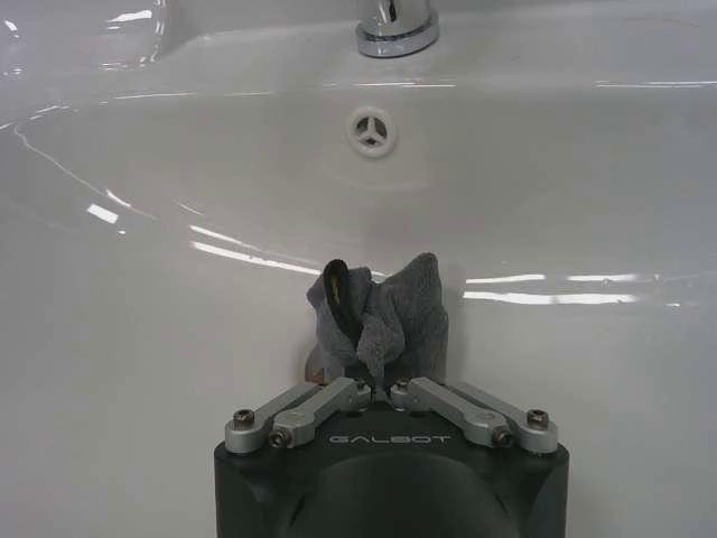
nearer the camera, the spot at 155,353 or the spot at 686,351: the spot at 686,351
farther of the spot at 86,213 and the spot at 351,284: the spot at 86,213
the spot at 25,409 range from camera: 10.9 in
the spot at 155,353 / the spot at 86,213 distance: 4.6 in
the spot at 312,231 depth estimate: 11.2 in
